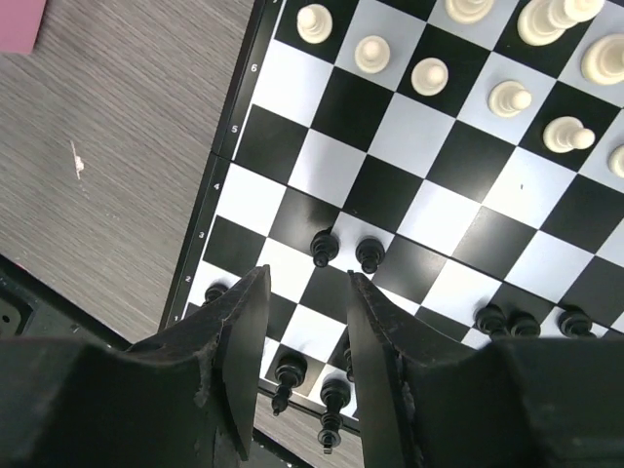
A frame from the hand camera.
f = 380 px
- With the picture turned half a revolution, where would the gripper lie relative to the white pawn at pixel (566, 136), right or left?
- right
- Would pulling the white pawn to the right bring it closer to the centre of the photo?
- no
